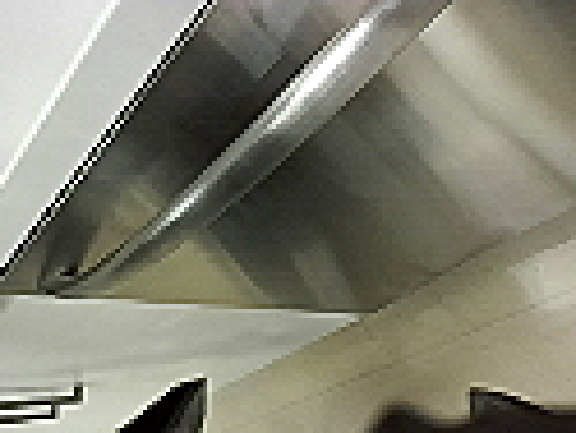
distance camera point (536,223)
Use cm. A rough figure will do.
72 centimetres
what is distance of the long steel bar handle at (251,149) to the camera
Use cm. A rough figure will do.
23 centimetres
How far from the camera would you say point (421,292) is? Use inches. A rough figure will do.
37 inches
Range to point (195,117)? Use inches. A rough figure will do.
11 inches
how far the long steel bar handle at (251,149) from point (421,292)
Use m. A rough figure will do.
0.81 metres
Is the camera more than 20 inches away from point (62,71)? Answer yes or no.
no
